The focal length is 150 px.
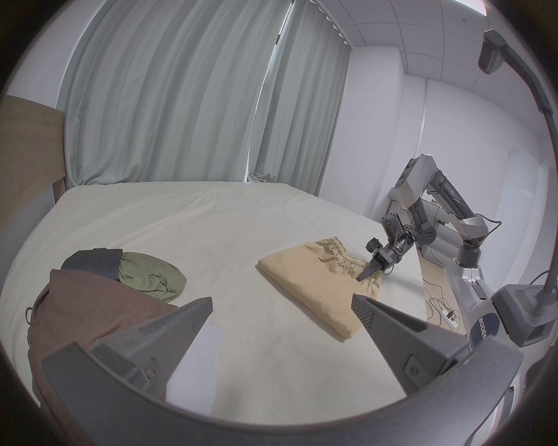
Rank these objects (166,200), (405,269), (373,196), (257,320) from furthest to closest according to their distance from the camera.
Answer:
(373,196) → (166,200) → (405,269) → (257,320)

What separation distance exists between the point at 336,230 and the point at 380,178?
1.90 metres

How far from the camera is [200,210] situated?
578 millimetres

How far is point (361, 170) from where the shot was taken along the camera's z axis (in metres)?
2.00

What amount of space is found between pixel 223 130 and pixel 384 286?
138.0 cm

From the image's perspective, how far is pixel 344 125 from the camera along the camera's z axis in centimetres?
190.1

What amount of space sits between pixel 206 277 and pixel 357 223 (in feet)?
3.00

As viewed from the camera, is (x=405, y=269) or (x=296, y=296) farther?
(x=405, y=269)

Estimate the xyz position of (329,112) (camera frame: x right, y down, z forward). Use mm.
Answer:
(707, -1544, 1748)

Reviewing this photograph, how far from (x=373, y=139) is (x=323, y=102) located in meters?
0.90

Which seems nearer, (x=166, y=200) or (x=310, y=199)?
(x=166, y=200)

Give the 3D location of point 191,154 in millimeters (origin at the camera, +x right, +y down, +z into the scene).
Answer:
(-658, -514, 971)

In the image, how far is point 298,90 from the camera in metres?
1.27

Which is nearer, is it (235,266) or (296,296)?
(296,296)

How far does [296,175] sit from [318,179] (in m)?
0.46

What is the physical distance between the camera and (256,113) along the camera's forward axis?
1153mm

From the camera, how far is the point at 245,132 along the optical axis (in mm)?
1176

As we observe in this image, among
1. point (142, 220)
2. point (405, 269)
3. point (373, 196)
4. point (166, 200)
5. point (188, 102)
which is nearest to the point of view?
point (142, 220)

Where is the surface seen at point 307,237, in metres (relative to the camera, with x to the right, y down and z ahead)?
(0.108, 0.054, 0.564)

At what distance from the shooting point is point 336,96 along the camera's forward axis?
5.526ft

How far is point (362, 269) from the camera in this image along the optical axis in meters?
0.37

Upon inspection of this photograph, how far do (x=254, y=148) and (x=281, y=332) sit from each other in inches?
56.72

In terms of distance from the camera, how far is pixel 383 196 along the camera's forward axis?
6.818ft
